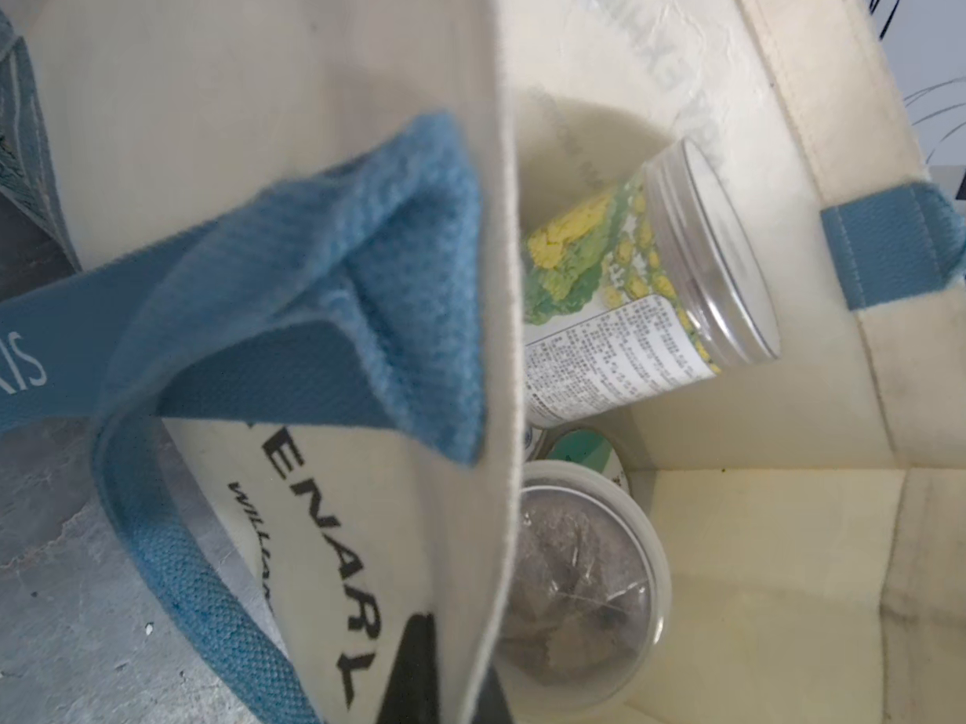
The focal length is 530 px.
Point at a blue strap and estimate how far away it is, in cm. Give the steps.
Position in the image: (901, 240)
Edges: (889, 189), (922, 293)
Span in pixels = sqrt((922 - 889)^2 + (293 - 189)^2) = 109 px
Physical span ≈ 3.7 cm
Distance from the camera = focal length * physical span / span in pixels = 530 * 3.7 / 109 = 18.0 cm
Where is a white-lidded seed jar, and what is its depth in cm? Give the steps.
Position in the image: (644, 291)
Edges: (597, 195), (659, 393)
Span in pixels = sqrt((659 - 597)^2 + (393 - 195)^2) = 207 px
Physical span ≈ 7.1 cm
Distance from the camera = focal length * physical span / span in pixels = 530 * 7.1 / 207 = 18.2 cm
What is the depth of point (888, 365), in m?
0.21
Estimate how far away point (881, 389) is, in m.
0.21
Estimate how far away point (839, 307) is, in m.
0.21
